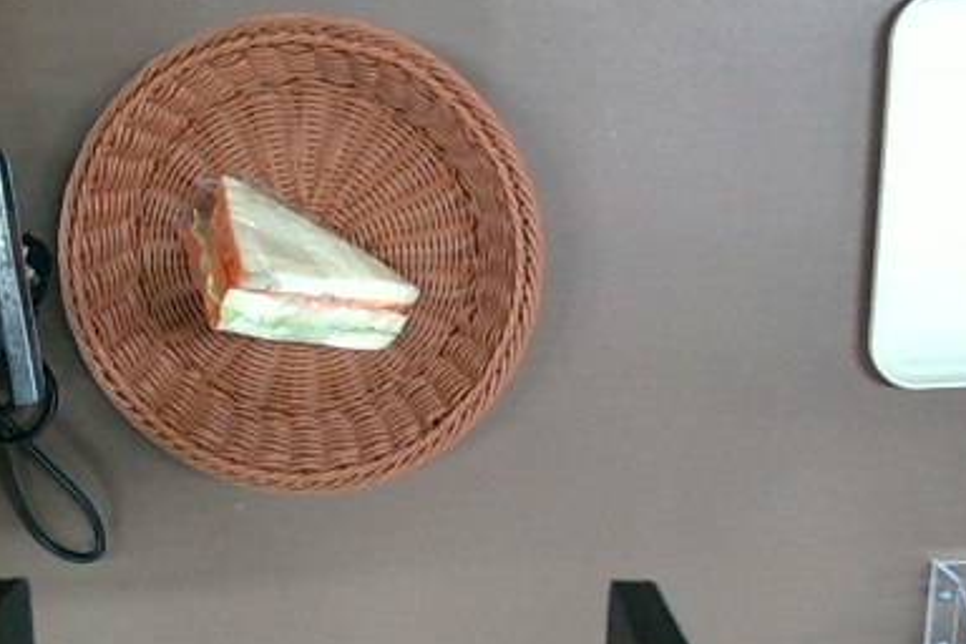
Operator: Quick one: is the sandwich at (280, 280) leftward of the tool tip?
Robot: Yes
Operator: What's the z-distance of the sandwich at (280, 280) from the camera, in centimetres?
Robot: ~52.8 centimetres
